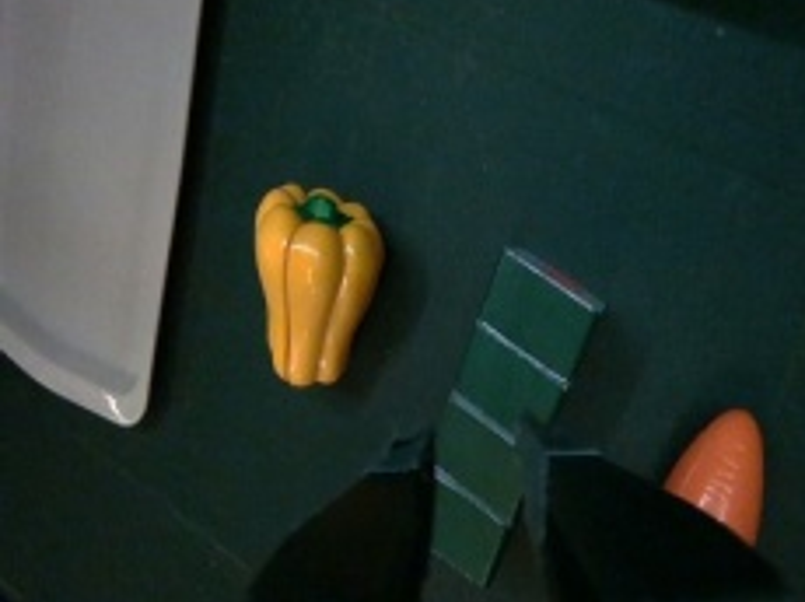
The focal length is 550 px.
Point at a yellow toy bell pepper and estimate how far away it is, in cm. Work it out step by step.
Pixel: (320, 257)
Endpoints: (264, 285), (376, 285)
Apparent size = 376 - 264 = 112 px
True size ≈ 4.3 cm
Depth = focal length * true size / apparent size = 550 * 4.3 / 112 = 21.1 cm
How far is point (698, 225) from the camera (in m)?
0.203
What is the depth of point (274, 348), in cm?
22.3
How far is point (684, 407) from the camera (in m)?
0.211
